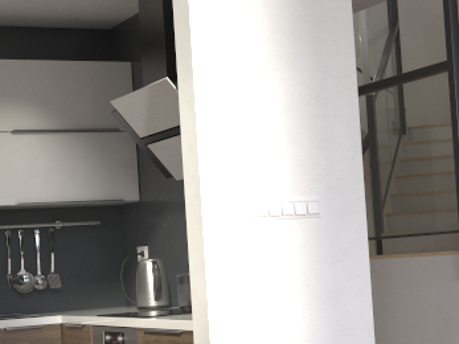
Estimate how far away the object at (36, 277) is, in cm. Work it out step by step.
Edge pixels: (22, 229), (22, 294)
True size ≈ 36.8 cm
Apparent size = 294 - 229 = 65 px
Focal length ≈ 1170 px
Depth = focal length × true size / apparent size = 1170 × 36.8 / 65 = 662.4 cm
